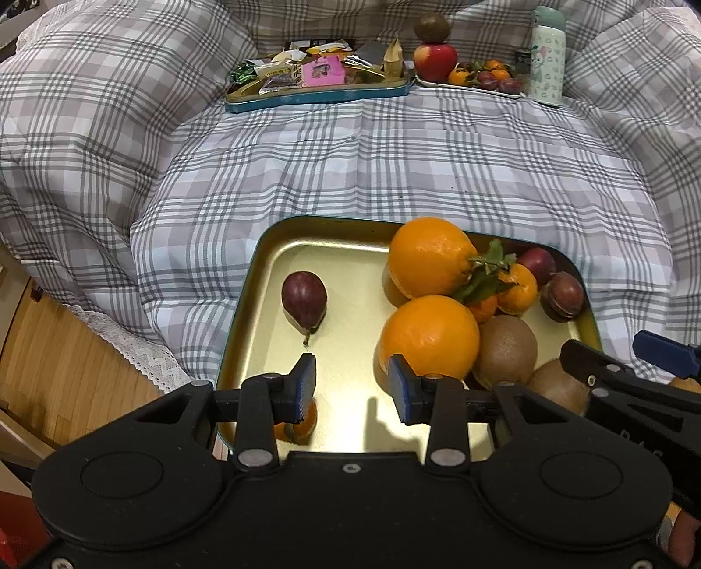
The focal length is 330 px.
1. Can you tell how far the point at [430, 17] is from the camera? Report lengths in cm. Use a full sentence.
The estimated depth of the point at [430, 17] from the camera is 38 cm.
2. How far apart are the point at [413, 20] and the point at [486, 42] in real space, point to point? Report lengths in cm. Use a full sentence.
The 3D distance between the point at [413, 20] and the point at [486, 42] comes to 15 cm.
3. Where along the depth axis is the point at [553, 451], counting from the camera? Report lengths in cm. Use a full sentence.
From where the picture was taken, the point at [553, 451] is about 5 cm away.
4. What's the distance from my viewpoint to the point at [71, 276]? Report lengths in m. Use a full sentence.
The estimated depth of the point at [71, 276] from the camera is 0.35 m.
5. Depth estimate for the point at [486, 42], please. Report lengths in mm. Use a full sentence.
The distance between the lens and the point at [486, 42] is 463 mm.
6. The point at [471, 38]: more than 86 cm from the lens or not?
Nope
